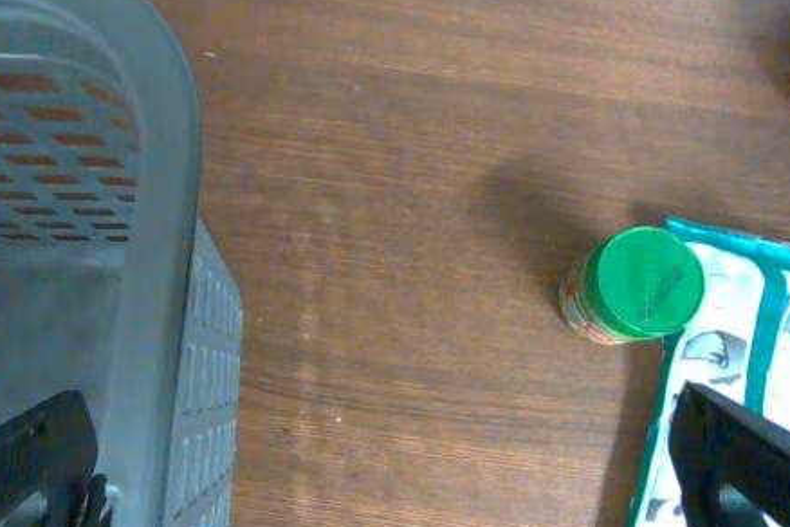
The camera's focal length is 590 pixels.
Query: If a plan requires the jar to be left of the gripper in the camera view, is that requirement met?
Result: no
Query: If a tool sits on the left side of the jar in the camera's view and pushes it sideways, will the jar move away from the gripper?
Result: yes
